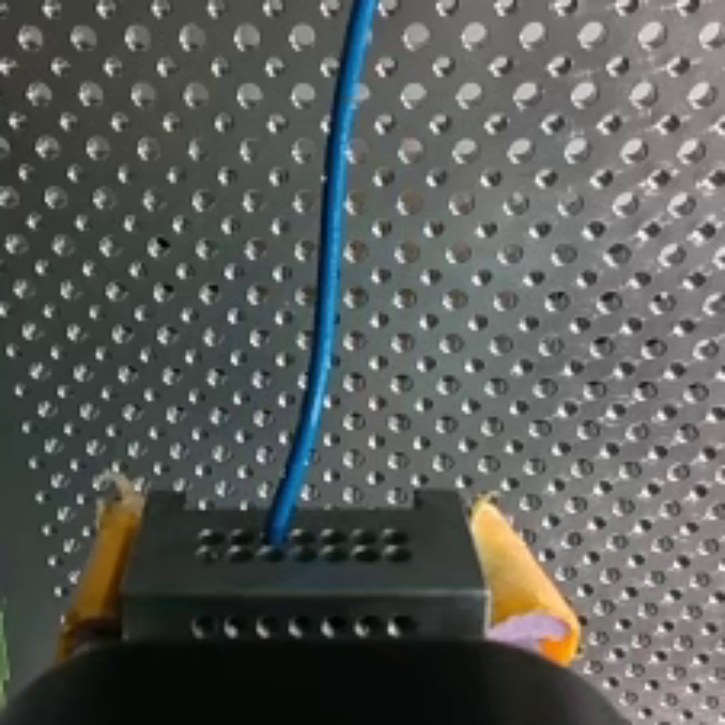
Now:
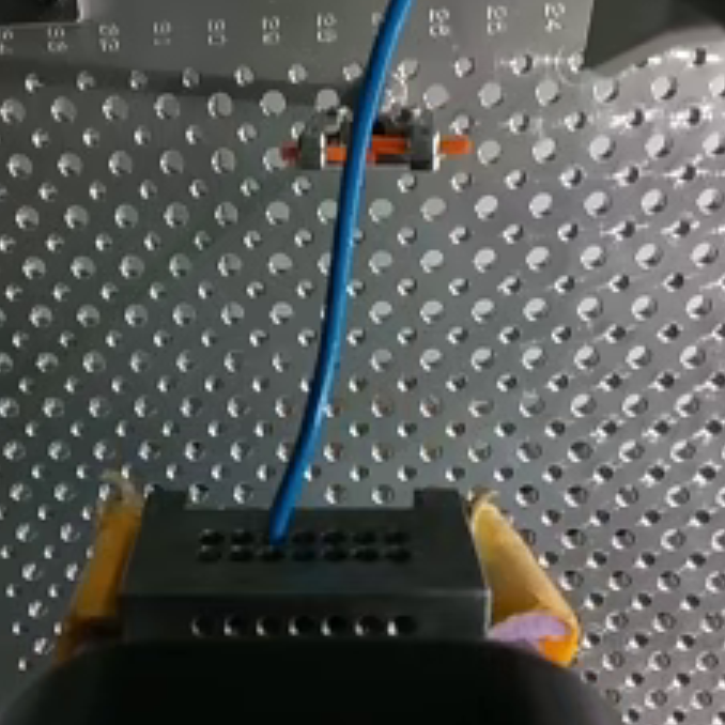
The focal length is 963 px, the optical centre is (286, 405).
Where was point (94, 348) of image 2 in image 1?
[92, 77]
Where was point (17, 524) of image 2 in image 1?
[14, 280]
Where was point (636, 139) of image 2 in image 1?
out of view
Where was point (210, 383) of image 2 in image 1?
[220, 122]
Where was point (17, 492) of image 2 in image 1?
[13, 244]
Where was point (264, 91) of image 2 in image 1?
out of view
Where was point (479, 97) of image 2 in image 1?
out of view
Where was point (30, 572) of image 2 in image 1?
[30, 332]
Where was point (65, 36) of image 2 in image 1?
out of view
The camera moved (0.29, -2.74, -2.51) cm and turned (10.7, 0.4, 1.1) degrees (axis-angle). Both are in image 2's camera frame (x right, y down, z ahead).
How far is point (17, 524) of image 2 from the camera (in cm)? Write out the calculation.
Same point in image 1: (14, 280)
Lens distortion: small
Corrected for the turn = (14, 280) rotated by (-10.7, -0.4, -1.1) degrees = (8, 466)
Shift in y = 466 - 524 = -58 px
Pixels from centre = 466 - 405 = 61 px
Depth = (focal length * move down - pixels from centre * move ahead) / shift = (963 * (-2.74) - 61 * (-2.51)) / (-58) = (-2638.62 - (-153.11)) / (-58) = -2485.51 / (-58) = 42.9 cm
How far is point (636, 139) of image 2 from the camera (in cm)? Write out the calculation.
Same point in image 1: out of view, so can't triangulate
Depth by eye: about 35.2 cm
